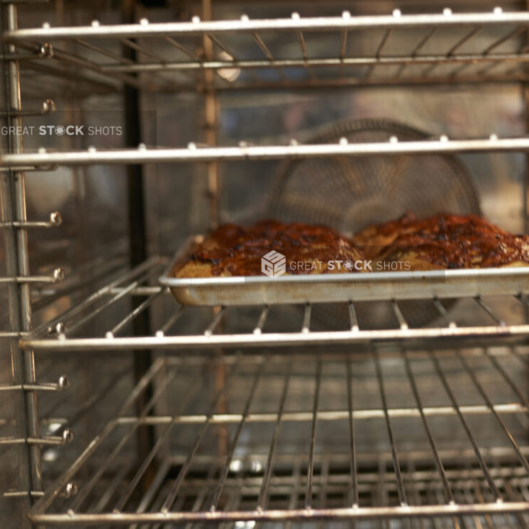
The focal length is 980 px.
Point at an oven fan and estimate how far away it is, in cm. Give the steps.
Location: (371, 199)
Edge pixels: (320, 326), (401, 125)
Size in pixels = sqrt((401 - 320)^2 + (326 - 125)^2) = 217 px
Physical size: about 28.0 cm
Depth = focal length * physical size / size in pixels = 980 * 28.0 / 217 = 126.5 cm
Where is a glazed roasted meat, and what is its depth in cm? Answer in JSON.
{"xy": [362, 249], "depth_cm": 113.0}
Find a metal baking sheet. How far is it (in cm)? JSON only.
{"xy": [379, 283], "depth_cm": 99.5}
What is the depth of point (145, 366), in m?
1.261
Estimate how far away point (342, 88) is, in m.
1.260
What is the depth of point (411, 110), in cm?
125.7
